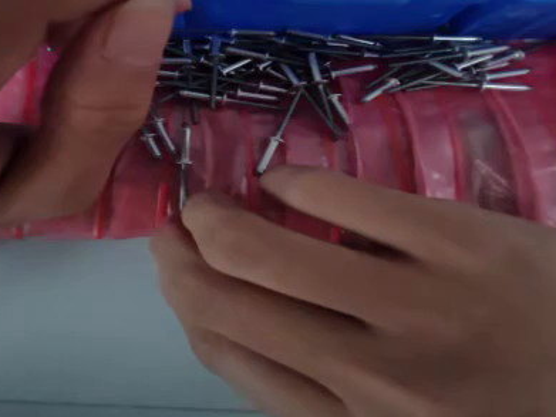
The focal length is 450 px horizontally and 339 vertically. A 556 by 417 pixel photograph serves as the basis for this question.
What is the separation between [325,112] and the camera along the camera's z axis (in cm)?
16.7

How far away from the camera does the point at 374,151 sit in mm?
168

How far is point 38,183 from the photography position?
88 millimetres

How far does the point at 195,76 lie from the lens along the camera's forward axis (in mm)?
161

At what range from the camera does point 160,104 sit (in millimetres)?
161

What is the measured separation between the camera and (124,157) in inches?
6.03

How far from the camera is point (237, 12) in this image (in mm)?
157
